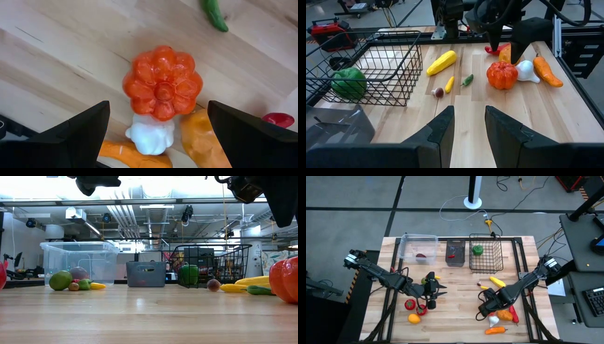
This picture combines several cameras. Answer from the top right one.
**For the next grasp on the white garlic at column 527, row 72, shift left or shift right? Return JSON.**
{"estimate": "right"}

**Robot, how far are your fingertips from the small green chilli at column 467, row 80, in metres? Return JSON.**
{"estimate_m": 0.327}

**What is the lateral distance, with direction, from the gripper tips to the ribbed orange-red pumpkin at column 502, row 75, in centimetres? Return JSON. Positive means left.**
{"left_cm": -10.6}

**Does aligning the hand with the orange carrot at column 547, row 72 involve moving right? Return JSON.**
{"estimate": true}

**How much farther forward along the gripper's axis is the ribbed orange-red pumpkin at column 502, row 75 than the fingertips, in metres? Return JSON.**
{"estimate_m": 0.271}

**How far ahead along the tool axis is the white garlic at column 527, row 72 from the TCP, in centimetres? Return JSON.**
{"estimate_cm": 29.4}

